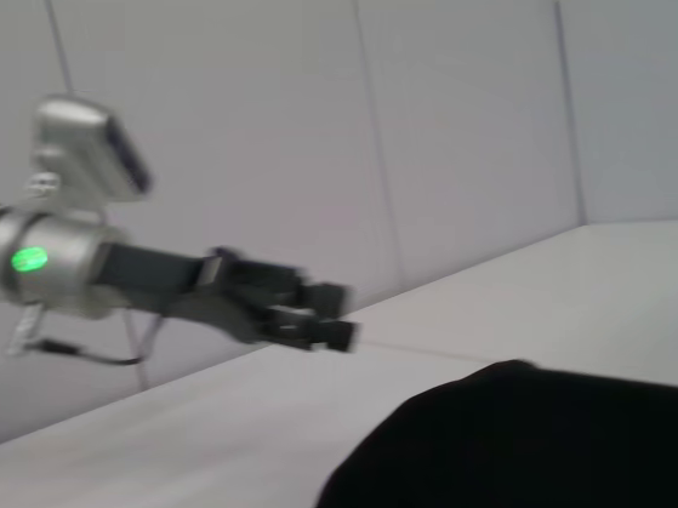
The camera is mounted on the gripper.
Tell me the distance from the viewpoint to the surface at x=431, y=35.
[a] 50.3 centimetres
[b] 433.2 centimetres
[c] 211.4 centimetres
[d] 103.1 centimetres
d
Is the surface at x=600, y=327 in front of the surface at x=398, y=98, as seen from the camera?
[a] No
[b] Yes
b
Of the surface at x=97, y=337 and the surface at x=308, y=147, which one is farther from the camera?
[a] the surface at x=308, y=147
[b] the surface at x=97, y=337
a
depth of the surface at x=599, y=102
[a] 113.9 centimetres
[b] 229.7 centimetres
a
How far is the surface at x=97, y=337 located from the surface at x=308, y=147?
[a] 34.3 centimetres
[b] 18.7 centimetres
a
